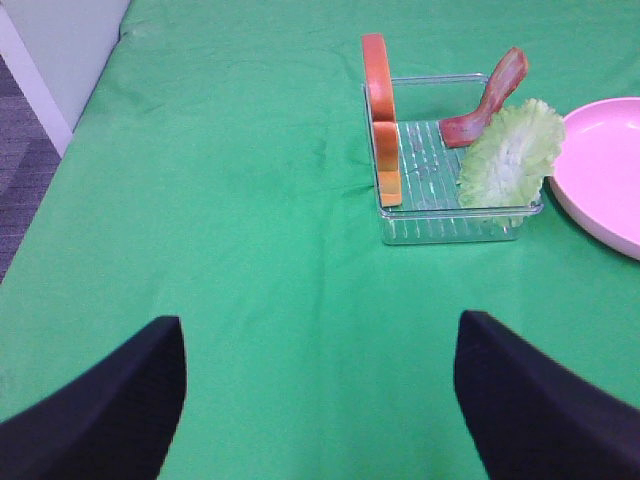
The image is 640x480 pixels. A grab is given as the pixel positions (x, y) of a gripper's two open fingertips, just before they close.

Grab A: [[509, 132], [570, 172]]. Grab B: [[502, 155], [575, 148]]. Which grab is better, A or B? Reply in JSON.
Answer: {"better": "B", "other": "slips"}

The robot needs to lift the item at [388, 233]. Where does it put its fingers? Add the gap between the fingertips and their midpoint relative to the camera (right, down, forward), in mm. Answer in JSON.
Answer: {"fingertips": [[465, 134], [566, 157]], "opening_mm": 86, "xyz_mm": [174, -64, 441]}

